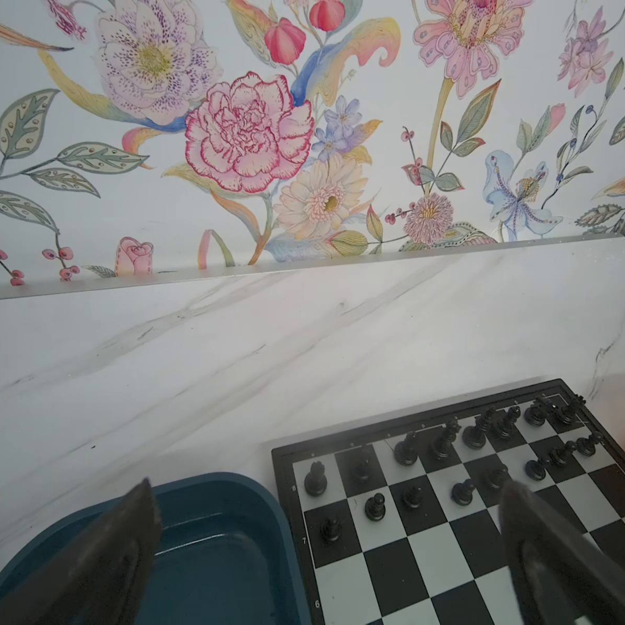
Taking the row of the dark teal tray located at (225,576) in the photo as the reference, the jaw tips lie above it.
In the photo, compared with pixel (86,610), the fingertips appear higher.
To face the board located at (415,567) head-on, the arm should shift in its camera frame down.
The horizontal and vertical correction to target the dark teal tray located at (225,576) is 7.1 centimetres left and 18.3 centimetres down.
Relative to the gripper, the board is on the right.
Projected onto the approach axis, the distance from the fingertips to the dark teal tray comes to 8.0 centimetres.
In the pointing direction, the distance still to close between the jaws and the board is 8.2 centimetres.
